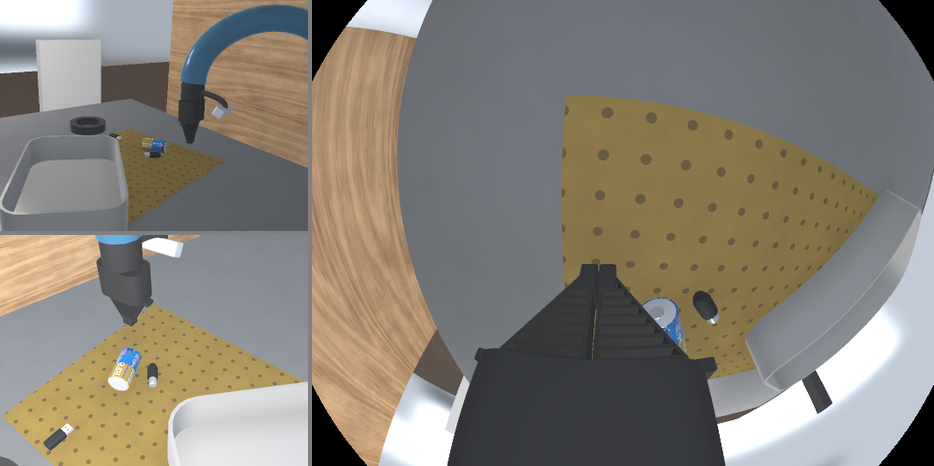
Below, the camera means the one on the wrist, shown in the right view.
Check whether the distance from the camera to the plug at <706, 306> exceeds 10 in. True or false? false
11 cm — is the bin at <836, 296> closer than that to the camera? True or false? false
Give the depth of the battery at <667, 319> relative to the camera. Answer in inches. 5.7 in
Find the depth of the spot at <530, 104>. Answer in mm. 99 mm
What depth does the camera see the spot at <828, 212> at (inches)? 5.4 in
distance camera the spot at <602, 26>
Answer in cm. 7.9 cm
